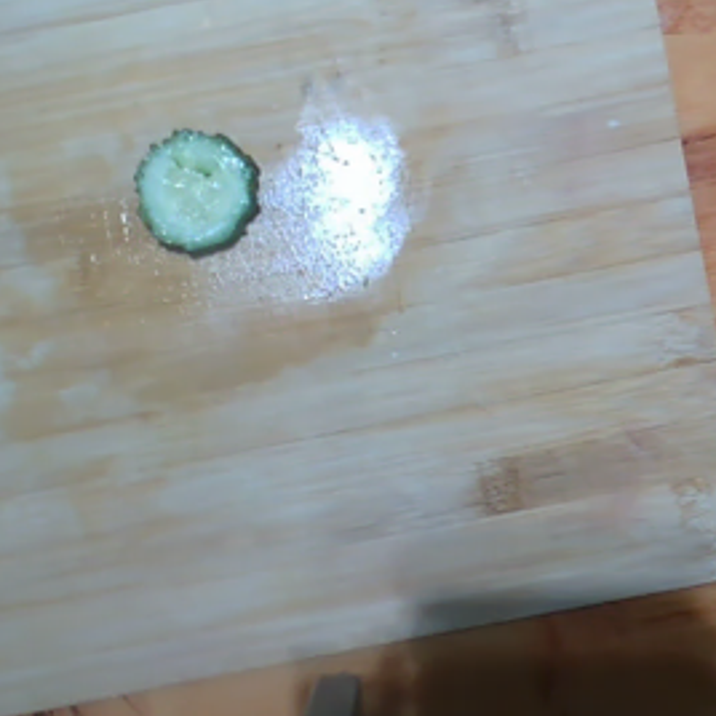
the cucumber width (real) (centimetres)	4
